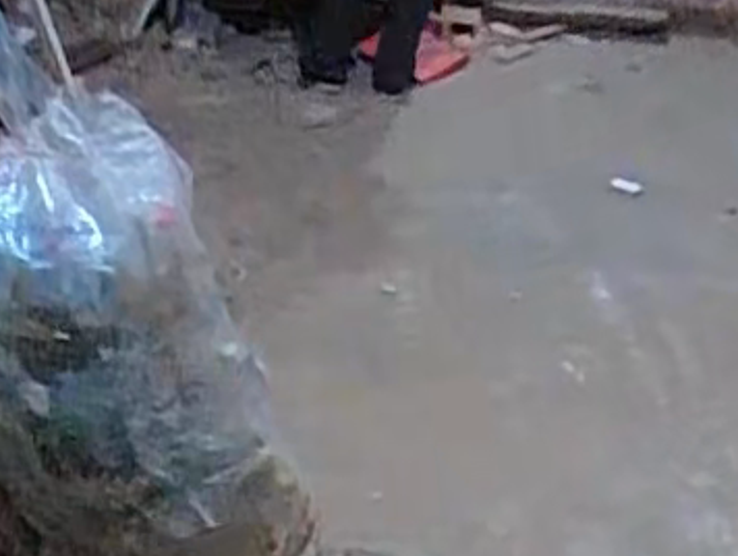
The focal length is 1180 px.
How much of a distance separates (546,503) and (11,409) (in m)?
0.81

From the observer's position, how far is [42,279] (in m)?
1.41

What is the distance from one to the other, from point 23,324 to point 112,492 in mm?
242

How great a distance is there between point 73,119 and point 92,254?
0.728 feet

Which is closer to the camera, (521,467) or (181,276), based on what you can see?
(181,276)

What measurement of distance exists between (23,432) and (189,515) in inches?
9.40

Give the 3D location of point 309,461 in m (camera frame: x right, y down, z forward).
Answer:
(-0.083, 0.257, 1.643)

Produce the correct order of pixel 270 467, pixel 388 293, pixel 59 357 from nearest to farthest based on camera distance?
1. pixel 59 357
2. pixel 270 467
3. pixel 388 293

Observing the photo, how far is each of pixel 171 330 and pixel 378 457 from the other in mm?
411

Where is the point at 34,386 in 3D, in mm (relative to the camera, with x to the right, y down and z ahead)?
(-422, 137, 1461)

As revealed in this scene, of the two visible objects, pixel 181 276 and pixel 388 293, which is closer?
pixel 181 276

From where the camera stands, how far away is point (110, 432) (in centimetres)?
147.3

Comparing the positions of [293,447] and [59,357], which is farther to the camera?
[293,447]

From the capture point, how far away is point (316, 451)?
5.452 feet

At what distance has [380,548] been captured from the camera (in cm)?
170.3

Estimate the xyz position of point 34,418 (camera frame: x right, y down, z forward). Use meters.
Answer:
(-0.426, 0.178, 1.473)

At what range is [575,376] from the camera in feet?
6.82

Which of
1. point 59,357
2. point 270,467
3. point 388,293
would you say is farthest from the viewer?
point 388,293

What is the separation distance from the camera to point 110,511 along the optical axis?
1.49 m

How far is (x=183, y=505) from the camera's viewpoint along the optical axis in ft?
4.95

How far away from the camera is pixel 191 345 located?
1513 mm

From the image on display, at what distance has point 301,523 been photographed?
1626mm

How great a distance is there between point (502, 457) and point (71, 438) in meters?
0.69
